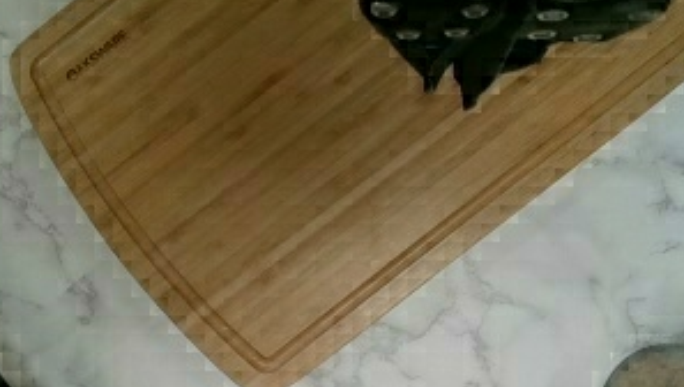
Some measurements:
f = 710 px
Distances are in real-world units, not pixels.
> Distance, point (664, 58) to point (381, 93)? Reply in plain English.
Around 18.4 centimeters.
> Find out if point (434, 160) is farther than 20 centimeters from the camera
Yes
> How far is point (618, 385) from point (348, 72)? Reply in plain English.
About 26.6 centimeters apart.
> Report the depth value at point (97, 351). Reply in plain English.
I'd estimate 47.9 centimeters.
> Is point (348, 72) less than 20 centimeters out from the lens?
No
